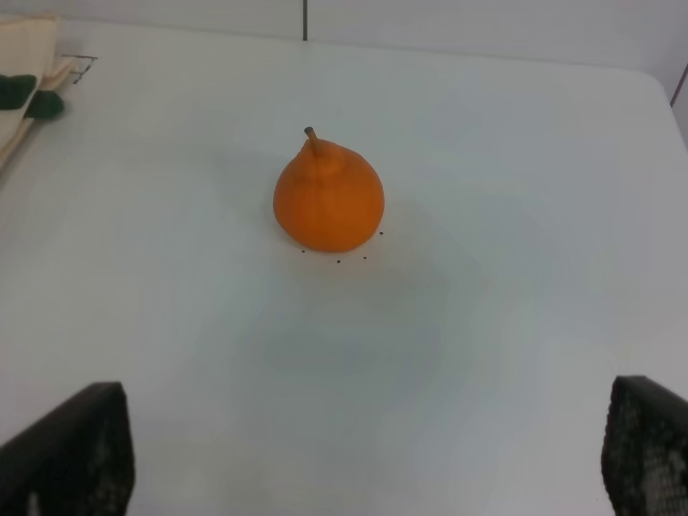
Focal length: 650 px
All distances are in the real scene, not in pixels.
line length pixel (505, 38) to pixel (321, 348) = 404 mm.
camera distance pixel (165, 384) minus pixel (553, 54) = -254 mm.
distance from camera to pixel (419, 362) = 436 mm.
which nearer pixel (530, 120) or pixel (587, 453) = Pixel (587, 453).
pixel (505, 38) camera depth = 667 mm.
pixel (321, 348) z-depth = 441 mm.
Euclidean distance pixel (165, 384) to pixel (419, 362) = 166 mm.
